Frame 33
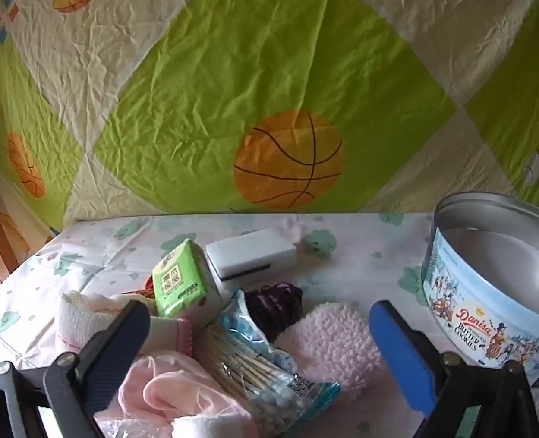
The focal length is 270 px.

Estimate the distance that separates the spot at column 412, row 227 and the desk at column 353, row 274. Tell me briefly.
~145 mm
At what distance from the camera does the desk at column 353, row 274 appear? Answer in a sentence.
The desk at column 353, row 274 sits about 267 mm away.
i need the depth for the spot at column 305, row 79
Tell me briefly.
281 mm from the camera.
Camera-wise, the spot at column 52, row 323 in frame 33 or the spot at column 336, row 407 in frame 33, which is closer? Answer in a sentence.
The spot at column 336, row 407 in frame 33 sits closer.
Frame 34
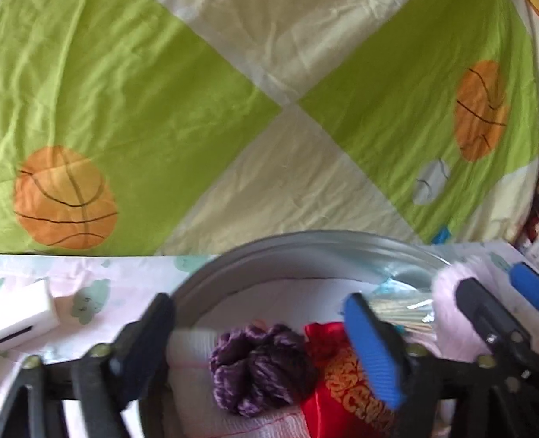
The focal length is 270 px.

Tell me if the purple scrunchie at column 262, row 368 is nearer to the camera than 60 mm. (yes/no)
no
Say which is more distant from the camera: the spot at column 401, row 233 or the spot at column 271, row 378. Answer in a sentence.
The spot at column 401, row 233, it's more distant.
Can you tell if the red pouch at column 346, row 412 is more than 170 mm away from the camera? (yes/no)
no
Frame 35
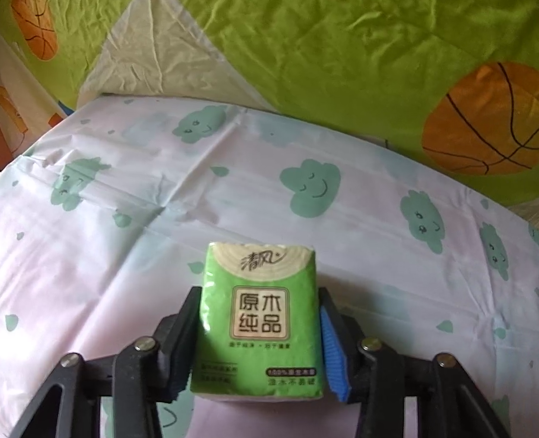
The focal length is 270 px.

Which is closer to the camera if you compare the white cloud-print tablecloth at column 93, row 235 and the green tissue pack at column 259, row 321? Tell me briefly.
Closer: the green tissue pack
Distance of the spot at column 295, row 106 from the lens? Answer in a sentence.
The depth is 226 mm.
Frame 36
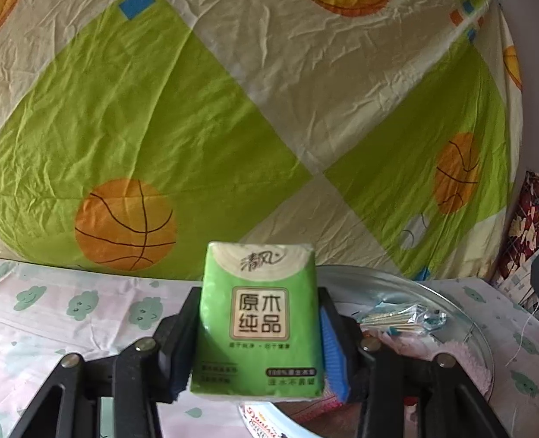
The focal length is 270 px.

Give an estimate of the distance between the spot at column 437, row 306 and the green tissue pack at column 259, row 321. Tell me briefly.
Approximately 304 mm.
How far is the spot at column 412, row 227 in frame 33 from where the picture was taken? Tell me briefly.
Roughly 338 mm.
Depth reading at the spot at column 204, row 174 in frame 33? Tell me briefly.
Roughly 355 mm from the viewpoint.
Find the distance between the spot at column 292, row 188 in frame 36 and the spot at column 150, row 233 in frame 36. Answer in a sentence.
I'd say 199 mm.
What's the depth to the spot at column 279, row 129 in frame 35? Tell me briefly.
Close to 238 mm.
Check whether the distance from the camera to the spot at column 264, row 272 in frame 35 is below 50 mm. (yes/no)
no
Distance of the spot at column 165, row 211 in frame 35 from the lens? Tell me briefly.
158 mm, roughly.
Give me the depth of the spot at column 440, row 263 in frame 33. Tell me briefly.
Depth: 193 mm.
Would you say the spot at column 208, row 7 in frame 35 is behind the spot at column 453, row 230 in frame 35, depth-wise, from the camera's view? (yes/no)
no
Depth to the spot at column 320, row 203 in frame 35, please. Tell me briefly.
184 mm or so.
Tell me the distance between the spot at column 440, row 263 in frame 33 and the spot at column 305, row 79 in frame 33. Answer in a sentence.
It comes to 245 mm.
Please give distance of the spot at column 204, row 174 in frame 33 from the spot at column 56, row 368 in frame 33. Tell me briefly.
Close to 323 mm.
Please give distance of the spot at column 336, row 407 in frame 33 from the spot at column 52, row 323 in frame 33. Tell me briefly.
Estimated: 293 mm.
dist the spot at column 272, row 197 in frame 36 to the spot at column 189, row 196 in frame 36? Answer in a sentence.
I'd say 106 mm.
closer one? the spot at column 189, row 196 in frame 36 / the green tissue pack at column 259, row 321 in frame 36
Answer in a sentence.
The green tissue pack at column 259, row 321 in frame 36 is closer.
